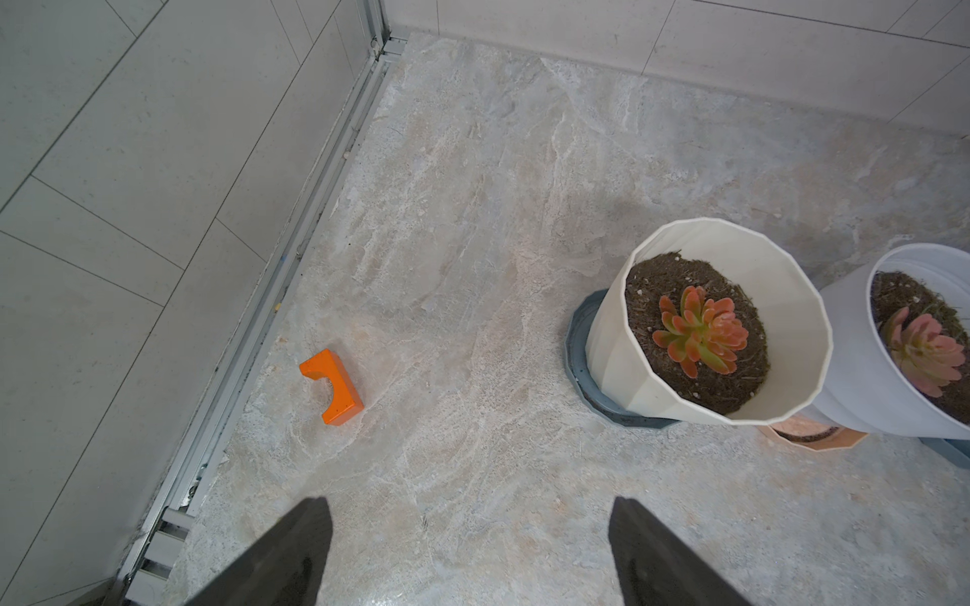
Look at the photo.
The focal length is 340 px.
How deep is the soil seen at (665,274) relative to the fingertips, in the gripper's pointing direction? In meters, please.
around 0.201 meters
Does the orange block lie on the left-hand or right-hand side of the gripper?
left
The reddish succulent seen at (705,333) closer than 0.12 meters to the fingertips? (yes/no)
no
Robot, how far forward along the gripper's pointing direction is the orange block from your fingertips? In meters, please.
around 0.198 meters
Estimate the left/right move needed to align the gripper with the soil seen at (665,274). In meters, please.
0.159 meters to the right
